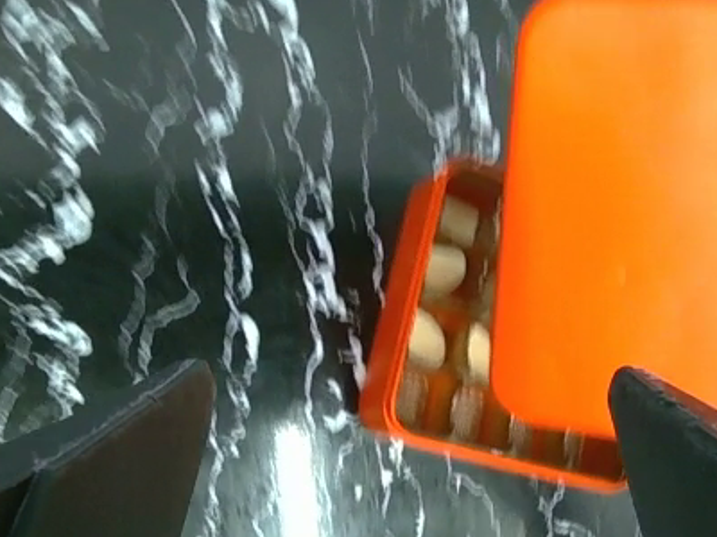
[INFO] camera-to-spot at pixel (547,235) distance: 31 centimeters
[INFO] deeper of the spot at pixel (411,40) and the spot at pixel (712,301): The spot at pixel (411,40)
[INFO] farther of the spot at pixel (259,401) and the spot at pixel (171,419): The spot at pixel (259,401)
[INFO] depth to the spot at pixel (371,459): 45 centimeters
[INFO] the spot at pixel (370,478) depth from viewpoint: 45 centimeters
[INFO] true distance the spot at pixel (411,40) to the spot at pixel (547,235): 26 centimeters
